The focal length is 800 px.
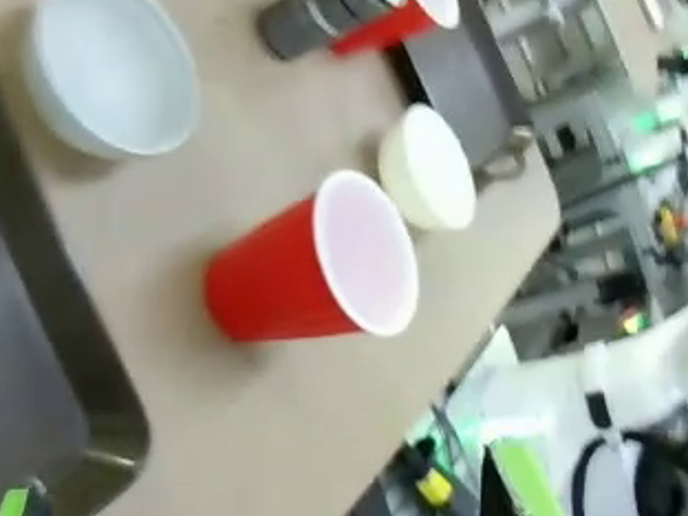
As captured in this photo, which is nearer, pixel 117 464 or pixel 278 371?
pixel 117 464

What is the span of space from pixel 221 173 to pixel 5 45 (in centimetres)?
18.5

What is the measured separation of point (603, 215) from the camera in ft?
9.235

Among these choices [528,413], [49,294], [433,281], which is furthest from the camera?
[528,413]

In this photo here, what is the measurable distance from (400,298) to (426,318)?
0.788 feet

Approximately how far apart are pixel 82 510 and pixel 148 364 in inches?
4.33

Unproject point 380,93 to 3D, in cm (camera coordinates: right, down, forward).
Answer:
(3.8, -15.9, 77.1)

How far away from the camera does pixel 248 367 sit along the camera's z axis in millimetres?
525

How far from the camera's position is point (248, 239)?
0.495m

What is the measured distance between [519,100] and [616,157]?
1.839 metres

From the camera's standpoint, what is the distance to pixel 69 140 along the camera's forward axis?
422 millimetres

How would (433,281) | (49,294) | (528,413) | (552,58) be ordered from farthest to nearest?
(552,58) > (528,413) > (433,281) > (49,294)

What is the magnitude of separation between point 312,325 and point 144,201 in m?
0.131

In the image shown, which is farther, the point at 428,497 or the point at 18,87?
the point at 428,497

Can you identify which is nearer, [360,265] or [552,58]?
[360,265]

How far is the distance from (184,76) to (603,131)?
8.118ft

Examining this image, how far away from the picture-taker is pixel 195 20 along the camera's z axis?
0.571 meters

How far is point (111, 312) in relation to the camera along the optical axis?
0.444 metres

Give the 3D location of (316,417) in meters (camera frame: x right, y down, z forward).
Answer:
(-0.018, 0.115, 0.571)

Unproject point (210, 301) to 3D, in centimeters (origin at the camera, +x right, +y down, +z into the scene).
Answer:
(-8.4, 2.8, 50.5)

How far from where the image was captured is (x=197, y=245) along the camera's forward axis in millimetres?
515

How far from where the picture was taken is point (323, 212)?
1.497 ft

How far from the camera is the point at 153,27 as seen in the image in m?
0.480
